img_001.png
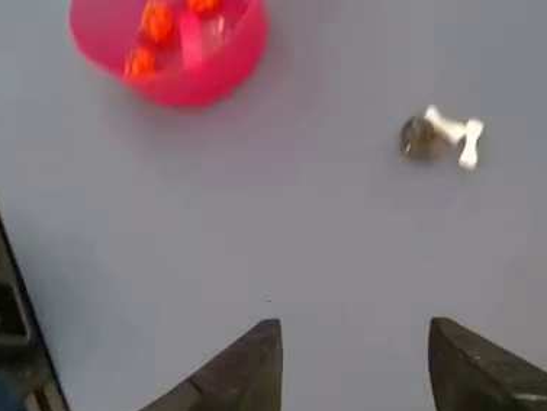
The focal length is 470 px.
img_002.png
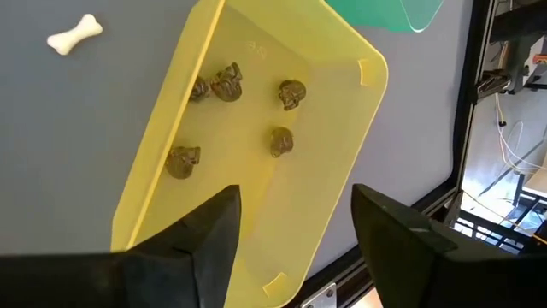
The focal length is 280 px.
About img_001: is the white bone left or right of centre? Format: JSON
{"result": "right"}
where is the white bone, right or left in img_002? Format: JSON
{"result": "left"}
